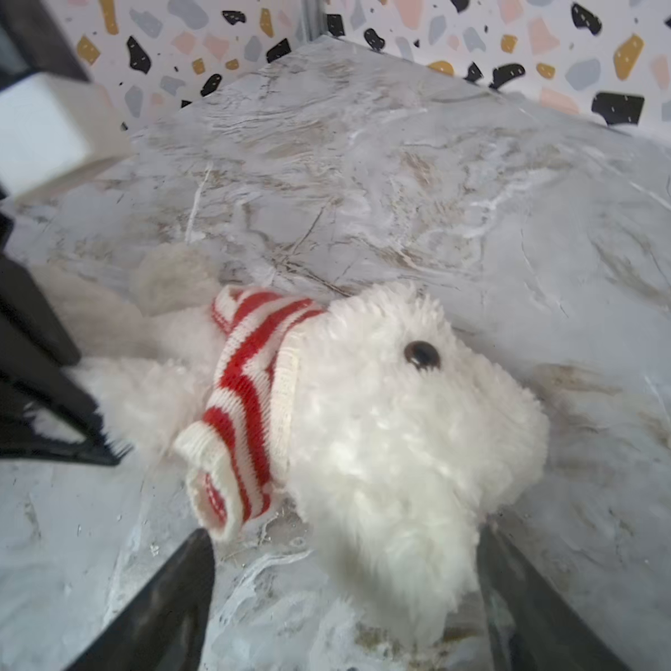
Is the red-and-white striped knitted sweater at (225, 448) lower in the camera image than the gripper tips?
no
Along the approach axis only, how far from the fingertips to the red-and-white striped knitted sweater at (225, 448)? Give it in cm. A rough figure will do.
around 5 cm
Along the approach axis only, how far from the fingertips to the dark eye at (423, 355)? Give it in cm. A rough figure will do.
around 7 cm
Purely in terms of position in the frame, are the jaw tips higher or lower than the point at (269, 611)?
higher
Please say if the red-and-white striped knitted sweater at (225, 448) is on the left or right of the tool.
left
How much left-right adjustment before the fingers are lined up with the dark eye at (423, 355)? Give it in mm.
32 mm to the right
